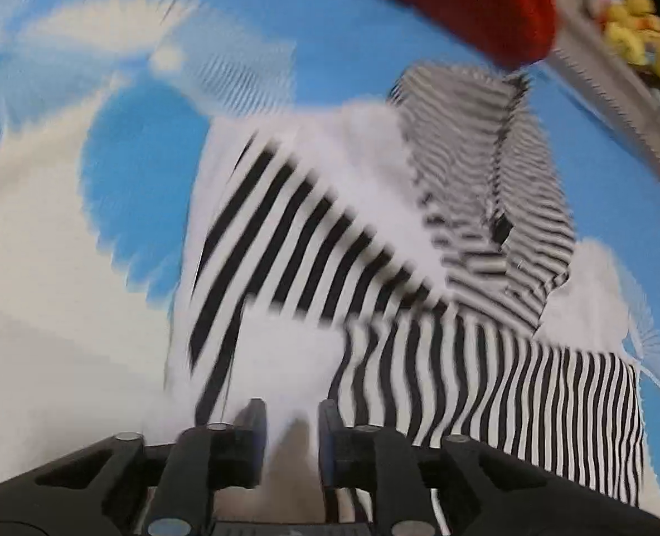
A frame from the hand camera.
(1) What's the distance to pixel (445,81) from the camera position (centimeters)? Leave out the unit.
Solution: 39.8
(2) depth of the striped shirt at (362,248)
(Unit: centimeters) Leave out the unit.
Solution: 26.6
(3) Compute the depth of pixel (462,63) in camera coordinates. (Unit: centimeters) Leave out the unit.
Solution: 52.4
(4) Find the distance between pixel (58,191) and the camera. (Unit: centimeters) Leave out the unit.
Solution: 20.2
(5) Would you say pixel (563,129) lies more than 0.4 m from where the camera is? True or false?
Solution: True
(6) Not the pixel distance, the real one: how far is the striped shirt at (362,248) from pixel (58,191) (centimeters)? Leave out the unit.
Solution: 19.2
